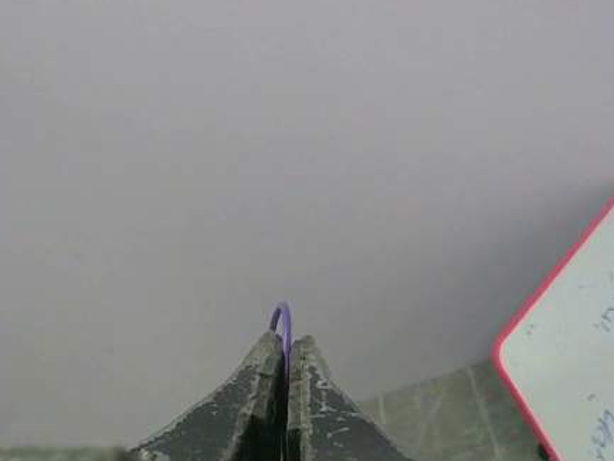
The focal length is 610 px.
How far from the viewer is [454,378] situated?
0.93m

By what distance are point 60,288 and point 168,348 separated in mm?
154

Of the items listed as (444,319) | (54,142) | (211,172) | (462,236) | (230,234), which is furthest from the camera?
(444,319)

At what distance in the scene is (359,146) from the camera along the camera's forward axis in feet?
2.31

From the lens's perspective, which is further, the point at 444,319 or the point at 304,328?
the point at 444,319

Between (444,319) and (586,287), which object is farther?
(444,319)

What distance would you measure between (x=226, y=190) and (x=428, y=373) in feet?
1.50

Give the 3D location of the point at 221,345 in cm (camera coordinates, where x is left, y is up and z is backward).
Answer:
(11.0, -15.0, -79.1)

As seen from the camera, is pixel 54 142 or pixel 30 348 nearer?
pixel 54 142

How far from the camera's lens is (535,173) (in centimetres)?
80.0

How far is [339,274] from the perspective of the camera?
2.588ft

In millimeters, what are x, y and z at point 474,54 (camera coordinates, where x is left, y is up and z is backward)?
(-186, 194, -688)

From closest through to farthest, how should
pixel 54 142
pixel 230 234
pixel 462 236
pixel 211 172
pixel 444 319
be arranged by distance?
pixel 54 142 → pixel 211 172 → pixel 230 234 → pixel 462 236 → pixel 444 319

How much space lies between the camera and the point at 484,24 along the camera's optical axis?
2.207 ft

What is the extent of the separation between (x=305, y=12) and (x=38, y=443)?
2.045 feet

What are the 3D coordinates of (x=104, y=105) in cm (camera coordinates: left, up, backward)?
(19.6, 12.0, -60.3)

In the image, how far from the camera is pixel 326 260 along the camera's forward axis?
773mm

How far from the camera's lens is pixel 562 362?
685 millimetres

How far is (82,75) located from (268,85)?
179 millimetres

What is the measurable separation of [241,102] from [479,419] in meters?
0.56

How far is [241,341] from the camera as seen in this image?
79.6 centimetres

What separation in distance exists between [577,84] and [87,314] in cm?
64.7

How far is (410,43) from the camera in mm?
660
